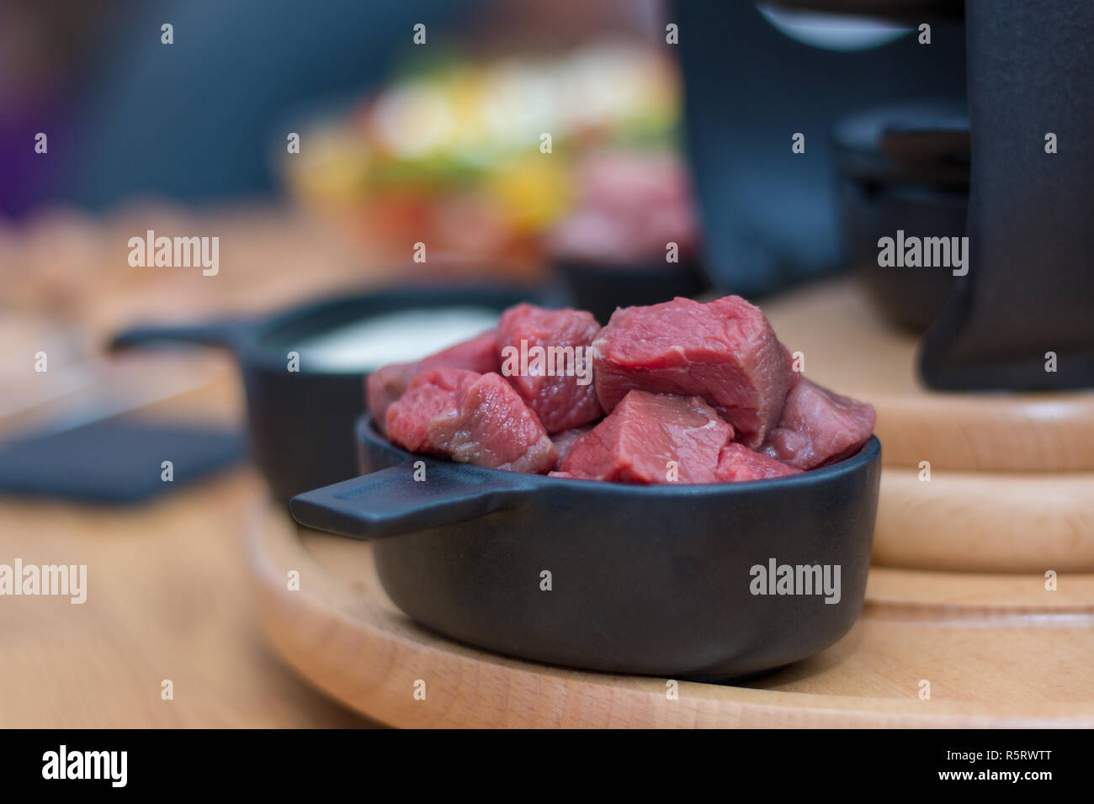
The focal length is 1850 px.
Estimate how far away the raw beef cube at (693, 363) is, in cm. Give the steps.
Opposite edges: (594, 371), (794, 372)
Actual size ≈ 3.6 cm
Apparent size = √((794 - 594)² + (372 - 371)²) = 200 px
Depth = focal length · actual size / apparent size = 1850 · 3.6 / 200 = 33.3 cm
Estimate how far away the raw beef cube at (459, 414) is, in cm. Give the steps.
Opposite edges: (383, 421), (558, 455)
Actual size ≈ 3.2 cm
Apparent size = √((558 - 383)² + (455 - 421)²) = 178 px
Depth = focal length · actual size / apparent size = 1850 · 3.2 / 178 = 33.3 cm
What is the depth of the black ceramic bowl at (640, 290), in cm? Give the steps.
Opposite edges: (567, 291), (709, 288)
Actual size ≈ 3.9 cm
Apparent size = √((709 - 567)² + (291 - 288)²) = 142 px
Depth = focal length · actual size / apparent size = 1850 · 3.9 / 142 = 50.8 cm
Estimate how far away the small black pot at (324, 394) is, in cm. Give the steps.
Opposite edges: (109, 350), (520, 285)
Actual size ≈ 9.7 cm
Apparent size = √((520 - 109)² + (350 - 285)²) = 416 px
Depth = focal length · actual size / apparent size = 1850 · 9.7 / 416 = 43.1 cm
